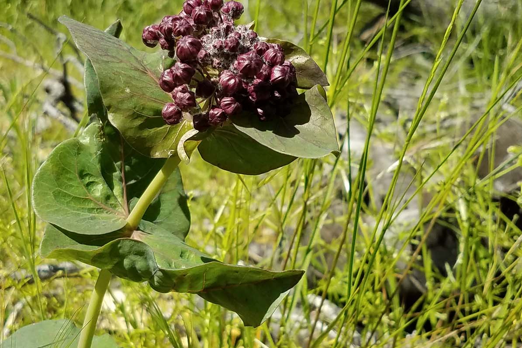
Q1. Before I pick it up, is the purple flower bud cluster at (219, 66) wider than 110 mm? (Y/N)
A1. N

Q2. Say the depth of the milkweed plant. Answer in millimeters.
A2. 320 mm

